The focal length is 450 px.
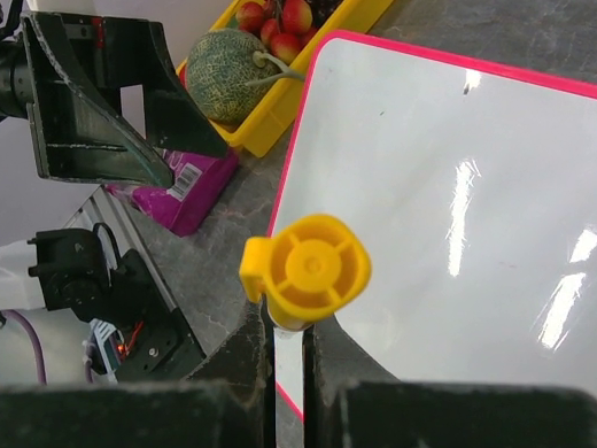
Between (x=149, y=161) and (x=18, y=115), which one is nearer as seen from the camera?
(x=149, y=161)

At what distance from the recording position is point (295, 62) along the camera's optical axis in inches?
21.50

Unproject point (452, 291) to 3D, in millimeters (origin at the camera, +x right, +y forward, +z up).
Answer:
(87, 252, -38)

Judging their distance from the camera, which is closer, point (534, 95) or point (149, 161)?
point (534, 95)

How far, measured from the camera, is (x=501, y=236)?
0.752 ft

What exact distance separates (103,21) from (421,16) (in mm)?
393

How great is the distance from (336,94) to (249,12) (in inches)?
14.18

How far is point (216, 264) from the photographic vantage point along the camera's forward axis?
1.810 feet

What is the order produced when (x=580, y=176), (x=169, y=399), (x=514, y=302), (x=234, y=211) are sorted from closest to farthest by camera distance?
(x=169, y=399) → (x=580, y=176) → (x=514, y=302) → (x=234, y=211)

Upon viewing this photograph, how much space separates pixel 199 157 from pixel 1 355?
493 millimetres

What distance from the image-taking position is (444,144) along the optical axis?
0.25 metres

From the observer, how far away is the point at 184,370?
19.57 inches

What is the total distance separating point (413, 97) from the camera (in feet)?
0.87

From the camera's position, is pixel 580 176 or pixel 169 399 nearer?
pixel 169 399

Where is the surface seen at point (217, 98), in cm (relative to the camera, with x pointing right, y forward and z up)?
(-10.0, 56.4, 15.6)

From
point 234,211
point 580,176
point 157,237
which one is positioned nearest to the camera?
point 580,176

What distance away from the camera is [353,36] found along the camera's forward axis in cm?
30.2

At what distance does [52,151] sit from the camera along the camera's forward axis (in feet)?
0.95

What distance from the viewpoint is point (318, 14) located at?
0.62 m

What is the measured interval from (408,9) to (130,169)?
0.45 meters

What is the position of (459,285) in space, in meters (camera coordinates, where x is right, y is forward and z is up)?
(0.090, 0.248, -0.034)

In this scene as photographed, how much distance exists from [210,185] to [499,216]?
0.42 m

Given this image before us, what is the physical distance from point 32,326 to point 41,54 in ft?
1.93
